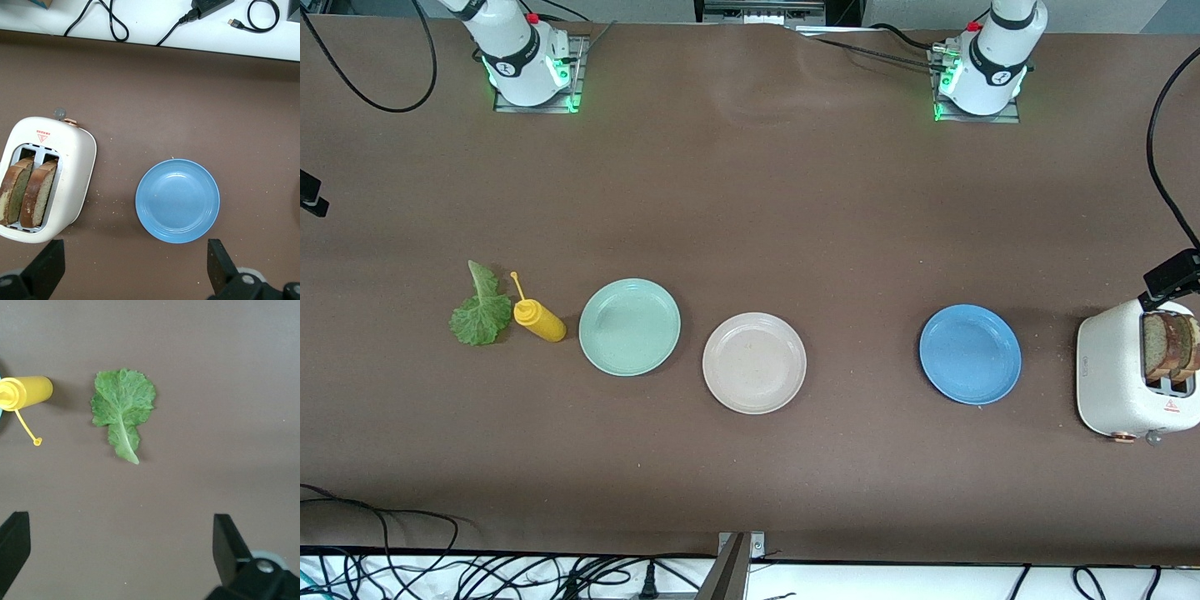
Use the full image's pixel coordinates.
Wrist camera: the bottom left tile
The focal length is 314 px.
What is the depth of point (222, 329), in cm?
56.0
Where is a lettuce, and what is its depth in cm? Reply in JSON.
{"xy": [121, 403], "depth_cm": 55.9}
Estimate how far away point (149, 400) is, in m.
0.566
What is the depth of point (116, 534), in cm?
61.5
